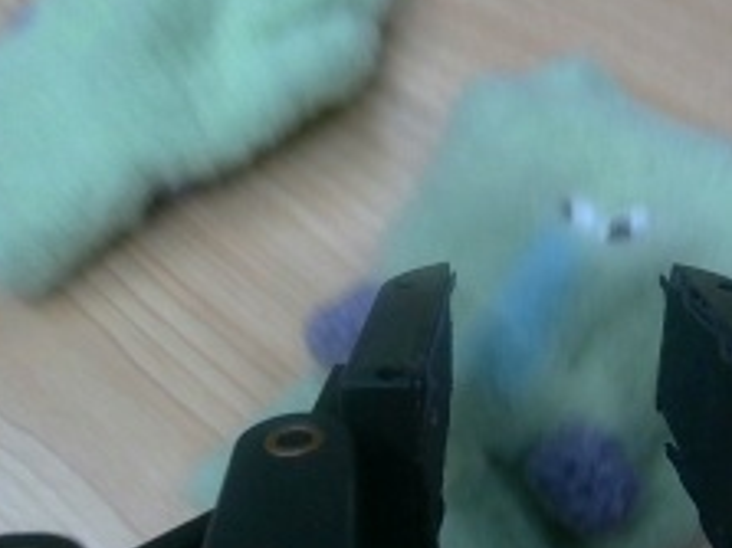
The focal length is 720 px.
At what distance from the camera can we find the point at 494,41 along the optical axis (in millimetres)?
185

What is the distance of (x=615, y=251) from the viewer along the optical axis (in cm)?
9.7

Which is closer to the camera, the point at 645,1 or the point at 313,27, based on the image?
the point at 313,27

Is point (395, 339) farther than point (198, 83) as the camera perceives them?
No

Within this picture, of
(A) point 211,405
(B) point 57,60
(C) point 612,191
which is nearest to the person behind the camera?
(C) point 612,191

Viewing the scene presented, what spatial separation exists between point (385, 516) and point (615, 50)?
15.0cm

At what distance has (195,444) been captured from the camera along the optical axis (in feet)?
0.464

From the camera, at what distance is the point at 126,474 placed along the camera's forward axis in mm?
141

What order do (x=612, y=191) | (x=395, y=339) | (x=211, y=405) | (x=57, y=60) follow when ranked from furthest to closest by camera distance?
1. (x=57, y=60)
2. (x=211, y=405)
3. (x=612, y=191)
4. (x=395, y=339)

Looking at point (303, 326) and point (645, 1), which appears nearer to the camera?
point (303, 326)

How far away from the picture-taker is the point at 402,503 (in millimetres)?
69

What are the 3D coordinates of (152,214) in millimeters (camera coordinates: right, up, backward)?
(-47, 13, -171)

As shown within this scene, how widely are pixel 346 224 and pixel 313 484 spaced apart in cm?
10.6

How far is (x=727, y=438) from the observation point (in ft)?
0.217

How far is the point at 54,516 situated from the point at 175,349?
3.7 cm

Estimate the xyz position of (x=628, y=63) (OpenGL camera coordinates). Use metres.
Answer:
(0.067, 0.054, -0.176)

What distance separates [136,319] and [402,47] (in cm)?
9.4

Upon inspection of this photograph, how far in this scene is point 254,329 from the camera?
0.152 metres

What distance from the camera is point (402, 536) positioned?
69 mm

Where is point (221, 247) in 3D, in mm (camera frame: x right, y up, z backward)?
(-30, 6, -164)

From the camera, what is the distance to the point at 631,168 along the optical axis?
0.104 metres

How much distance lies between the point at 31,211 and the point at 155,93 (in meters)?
0.035

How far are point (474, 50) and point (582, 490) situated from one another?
0.128m
